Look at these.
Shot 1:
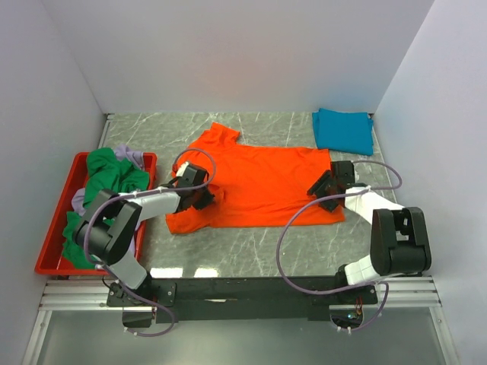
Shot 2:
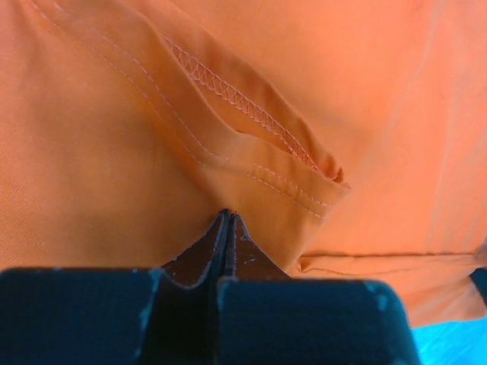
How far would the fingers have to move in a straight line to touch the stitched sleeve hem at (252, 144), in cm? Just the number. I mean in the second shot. 3.9
